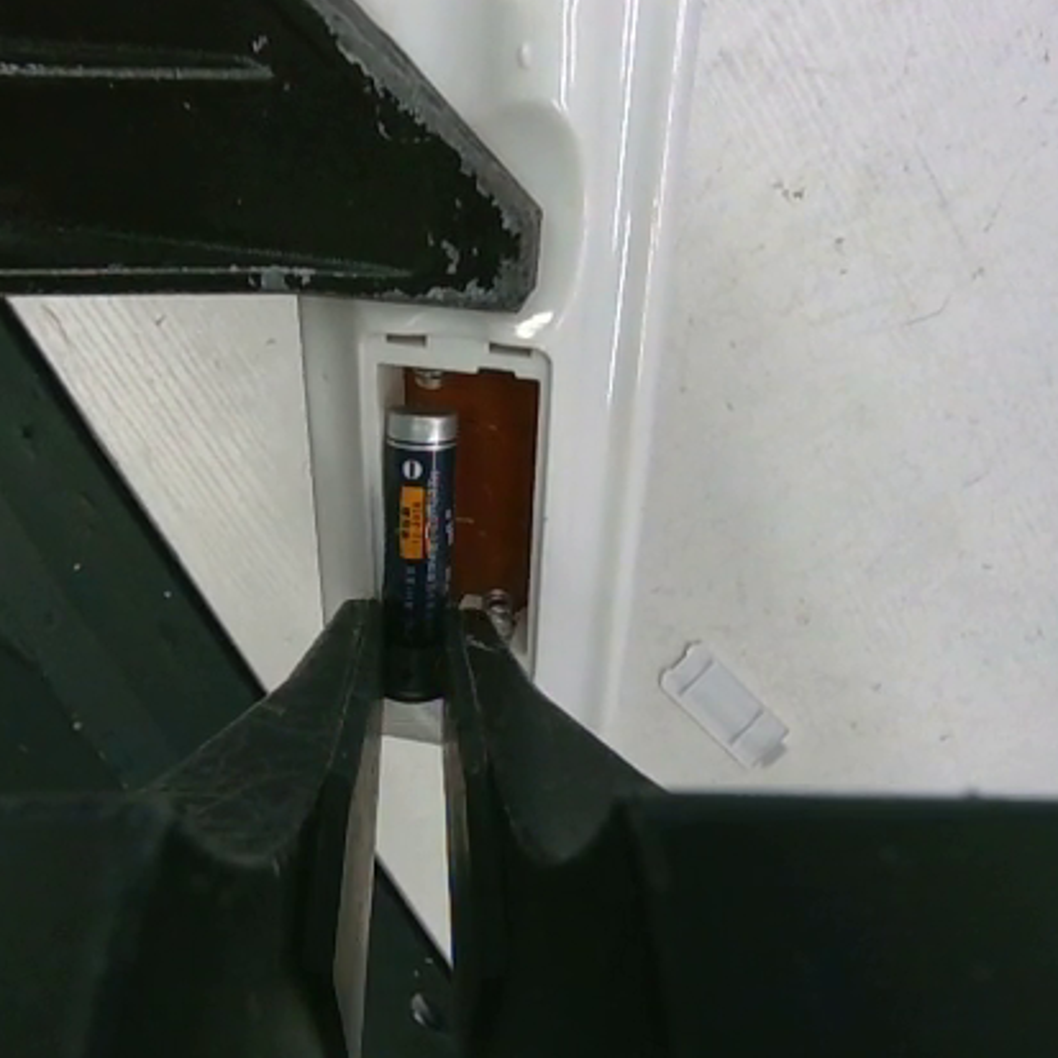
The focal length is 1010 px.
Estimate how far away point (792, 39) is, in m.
0.362
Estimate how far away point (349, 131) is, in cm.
10.8
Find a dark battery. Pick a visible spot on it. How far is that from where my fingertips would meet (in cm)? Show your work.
Where the fingertips would meet: at (410, 621), depth ≈ 14.9 cm
Dark battery: at (421, 439), depth ≈ 13.5 cm
Ahead = object depth - fingertip depth = 13.5 - 14.9 = -1.4 cm
Right of the fingertips ≈ 0.2 cm
Down from the fingertips ≈ -2.6 cm
Straight-line distance = √(ahead² + right² + down²) = √((-1.4)² + 0.2² + (-2.6)²) = 3.0 cm
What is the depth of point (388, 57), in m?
0.104
